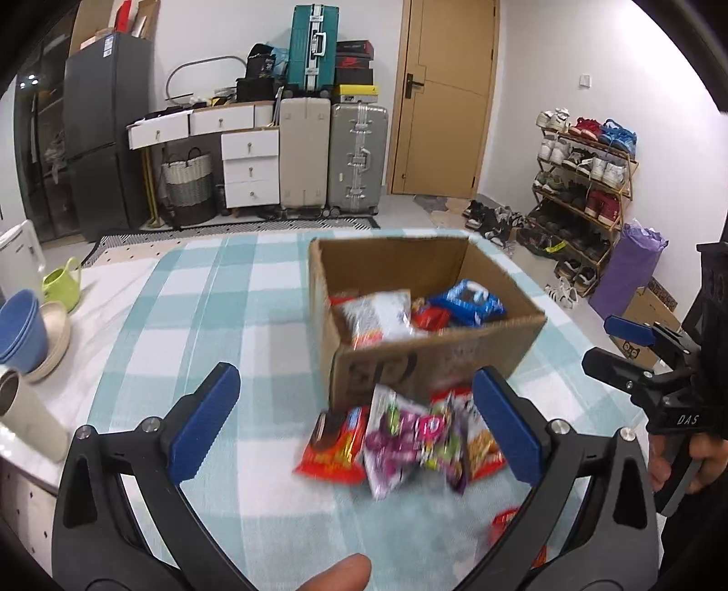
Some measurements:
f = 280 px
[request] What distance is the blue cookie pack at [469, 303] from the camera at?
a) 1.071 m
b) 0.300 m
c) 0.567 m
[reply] b
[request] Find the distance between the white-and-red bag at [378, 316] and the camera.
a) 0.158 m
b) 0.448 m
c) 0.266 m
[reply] c
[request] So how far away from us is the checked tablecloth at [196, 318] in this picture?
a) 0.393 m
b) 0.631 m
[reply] a
